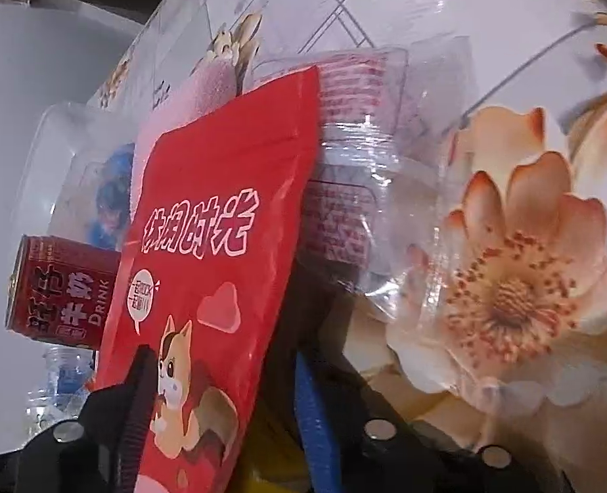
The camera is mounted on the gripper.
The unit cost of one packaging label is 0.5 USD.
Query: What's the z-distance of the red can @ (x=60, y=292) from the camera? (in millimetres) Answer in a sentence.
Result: Looking through the camera, the red can @ (x=60, y=292) is about 183 mm away.
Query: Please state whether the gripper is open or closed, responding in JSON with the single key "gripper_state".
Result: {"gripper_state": "open"}
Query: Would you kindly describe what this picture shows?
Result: The picture shows a red pouch with a cartoon squirrel standing near a drink can and clear plastic packaging on a floral-patterned surface, with dark gripper fingers in the foreground.
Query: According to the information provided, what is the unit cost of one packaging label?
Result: 0.5 USD
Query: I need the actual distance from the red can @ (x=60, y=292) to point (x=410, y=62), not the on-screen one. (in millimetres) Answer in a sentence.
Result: In the real scene, the red can @ (x=60, y=292) and point (x=410, y=62) are separated by 196 mm, point to point.
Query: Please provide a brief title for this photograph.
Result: Snack Items on a Floral Surface
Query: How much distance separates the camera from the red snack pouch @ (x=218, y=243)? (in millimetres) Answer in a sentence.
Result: The depth of the red snack pouch @ (x=218, y=243) is 135 mm.
